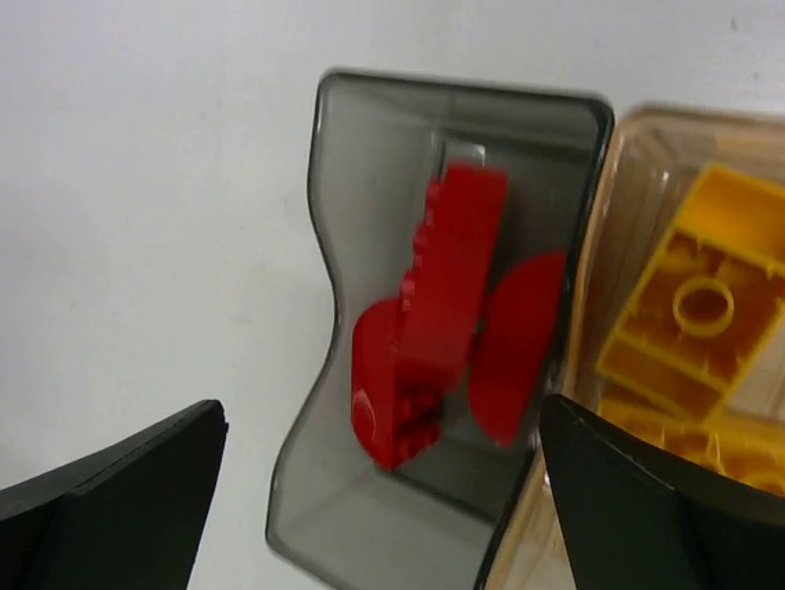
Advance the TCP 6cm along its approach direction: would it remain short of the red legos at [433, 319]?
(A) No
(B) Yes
A
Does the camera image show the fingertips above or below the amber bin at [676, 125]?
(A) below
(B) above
A
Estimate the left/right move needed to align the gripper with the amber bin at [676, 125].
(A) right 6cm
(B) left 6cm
A
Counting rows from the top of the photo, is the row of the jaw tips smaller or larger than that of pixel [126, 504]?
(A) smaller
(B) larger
A
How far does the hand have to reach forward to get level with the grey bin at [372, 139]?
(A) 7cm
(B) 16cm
A
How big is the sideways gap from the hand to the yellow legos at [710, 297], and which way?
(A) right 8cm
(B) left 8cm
A
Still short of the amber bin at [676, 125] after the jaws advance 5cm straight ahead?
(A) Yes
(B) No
B
